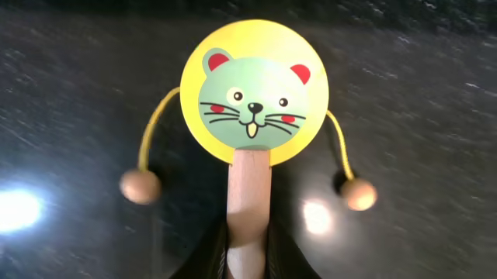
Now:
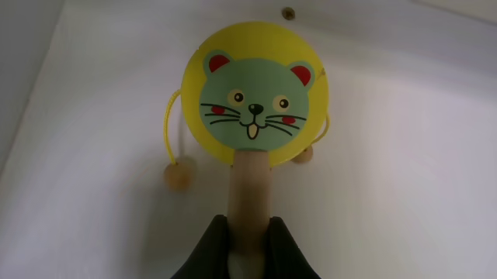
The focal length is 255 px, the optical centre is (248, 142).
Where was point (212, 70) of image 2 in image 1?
moved
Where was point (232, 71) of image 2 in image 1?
moved
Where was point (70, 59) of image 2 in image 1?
out of view
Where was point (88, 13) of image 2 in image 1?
out of view
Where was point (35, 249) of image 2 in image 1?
out of view
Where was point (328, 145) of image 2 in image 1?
out of view
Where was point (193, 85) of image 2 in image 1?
moved
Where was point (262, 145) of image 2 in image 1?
moved
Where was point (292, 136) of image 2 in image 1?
moved
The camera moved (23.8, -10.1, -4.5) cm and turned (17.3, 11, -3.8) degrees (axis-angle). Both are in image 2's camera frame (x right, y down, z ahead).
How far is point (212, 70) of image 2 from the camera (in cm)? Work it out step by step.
Same point in image 1: it moved, so can't triangulate
Estimated depth ≈ 8.9 cm
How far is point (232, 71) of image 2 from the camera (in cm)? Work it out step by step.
Same point in image 1: it moved, so can't triangulate
Estimated depth ≈ 8.8 cm
